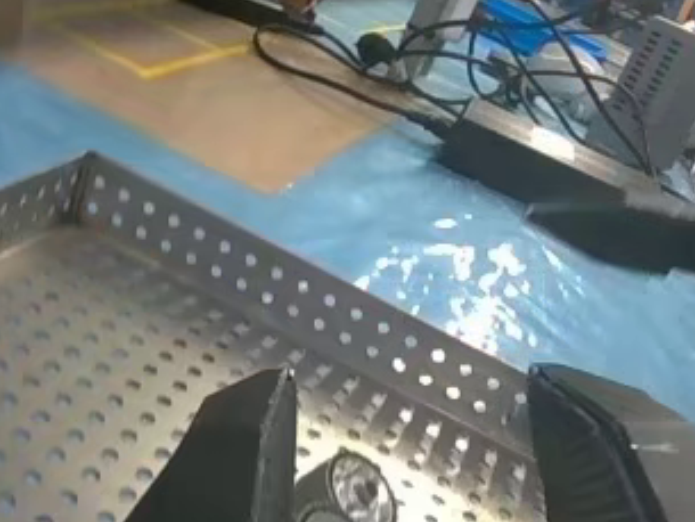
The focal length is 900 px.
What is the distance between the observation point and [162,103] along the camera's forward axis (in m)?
0.651

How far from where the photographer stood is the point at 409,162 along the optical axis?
74.5cm

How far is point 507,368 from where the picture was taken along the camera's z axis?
0.414 metres

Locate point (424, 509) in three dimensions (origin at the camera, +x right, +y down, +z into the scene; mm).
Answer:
(31, 100, 355)

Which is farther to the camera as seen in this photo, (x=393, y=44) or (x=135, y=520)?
(x=393, y=44)

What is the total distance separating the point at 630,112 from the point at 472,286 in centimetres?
67.2

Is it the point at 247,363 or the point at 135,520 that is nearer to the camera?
the point at 135,520

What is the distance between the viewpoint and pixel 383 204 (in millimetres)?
627

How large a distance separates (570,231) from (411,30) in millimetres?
707

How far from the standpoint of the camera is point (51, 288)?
38.6cm

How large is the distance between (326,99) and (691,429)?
2.505ft

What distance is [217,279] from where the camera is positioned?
1.434ft

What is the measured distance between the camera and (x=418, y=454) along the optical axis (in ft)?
1.269

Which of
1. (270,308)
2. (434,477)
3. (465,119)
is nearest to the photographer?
(434,477)

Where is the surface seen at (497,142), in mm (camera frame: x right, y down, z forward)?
(128, -101, 780)

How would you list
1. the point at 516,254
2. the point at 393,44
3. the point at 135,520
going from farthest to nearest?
the point at 393,44 → the point at 516,254 → the point at 135,520

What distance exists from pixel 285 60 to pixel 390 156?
20.1cm

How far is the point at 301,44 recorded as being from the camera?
0.965 m

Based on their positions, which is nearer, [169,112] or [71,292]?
[71,292]

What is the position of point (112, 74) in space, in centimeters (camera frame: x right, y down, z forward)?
(-17.4, -13.8, 66.6)

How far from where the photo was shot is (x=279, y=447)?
3.40 inches

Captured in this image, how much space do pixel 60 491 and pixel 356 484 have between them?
0.100 m

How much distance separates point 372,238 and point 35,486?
313mm
